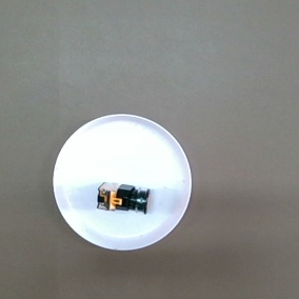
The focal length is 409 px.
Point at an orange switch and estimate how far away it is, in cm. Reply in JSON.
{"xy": [121, 198], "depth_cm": 53.0}
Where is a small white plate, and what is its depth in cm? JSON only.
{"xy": [128, 151], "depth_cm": 55.6}
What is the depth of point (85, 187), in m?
0.565
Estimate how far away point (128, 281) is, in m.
0.595
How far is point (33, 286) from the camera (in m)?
0.596
